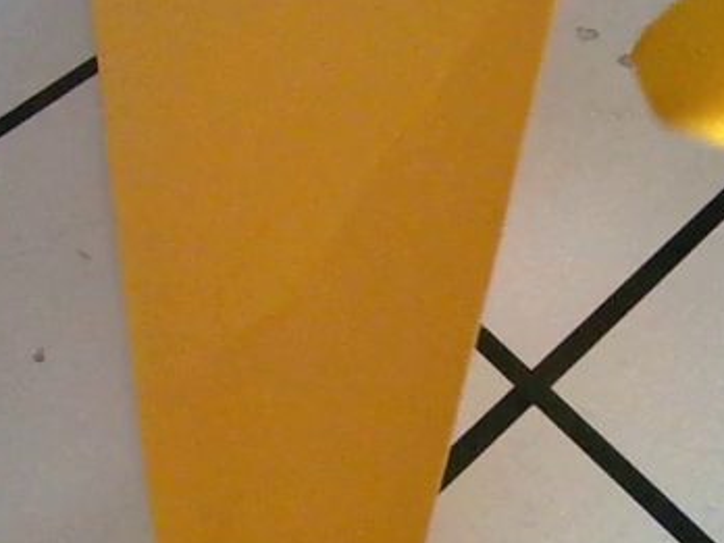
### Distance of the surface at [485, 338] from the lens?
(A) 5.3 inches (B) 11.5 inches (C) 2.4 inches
(A) 5.3 inches

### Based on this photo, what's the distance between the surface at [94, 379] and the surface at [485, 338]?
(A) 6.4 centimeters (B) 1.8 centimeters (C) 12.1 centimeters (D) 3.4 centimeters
(A) 6.4 centimeters

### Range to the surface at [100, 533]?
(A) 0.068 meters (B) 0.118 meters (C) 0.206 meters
(B) 0.118 meters

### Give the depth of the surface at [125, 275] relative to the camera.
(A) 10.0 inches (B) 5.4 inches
(B) 5.4 inches

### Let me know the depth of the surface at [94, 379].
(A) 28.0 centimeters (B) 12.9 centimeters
(B) 12.9 centimeters

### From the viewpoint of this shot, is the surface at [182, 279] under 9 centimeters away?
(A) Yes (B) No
(B) No

